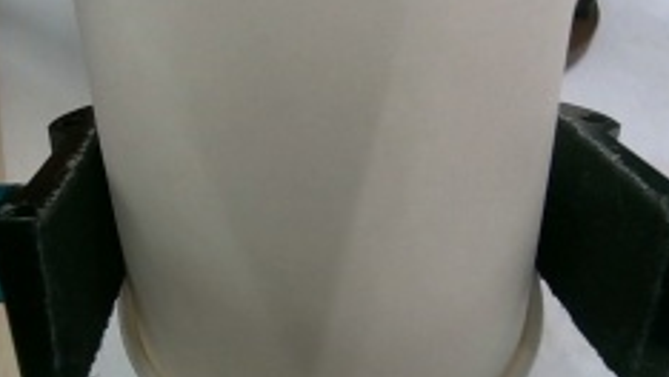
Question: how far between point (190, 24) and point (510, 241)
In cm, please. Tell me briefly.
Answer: ~5.0 centimetres

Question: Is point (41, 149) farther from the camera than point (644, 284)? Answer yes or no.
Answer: Yes.

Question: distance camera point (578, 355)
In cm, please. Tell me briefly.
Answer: Roughly 19.1 centimetres from the viewpoint.

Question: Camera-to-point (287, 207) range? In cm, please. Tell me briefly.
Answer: Roughly 7.1 centimetres.

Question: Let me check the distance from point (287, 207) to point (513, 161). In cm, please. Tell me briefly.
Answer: Around 2.9 centimetres, point to point.

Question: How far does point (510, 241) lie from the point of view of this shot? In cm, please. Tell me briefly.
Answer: It's roughly 8.5 centimetres from the lens.

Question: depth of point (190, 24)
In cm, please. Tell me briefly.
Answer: It's about 6.3 centimetres away.

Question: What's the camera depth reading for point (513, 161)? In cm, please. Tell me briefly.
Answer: 7.8 centimetres.

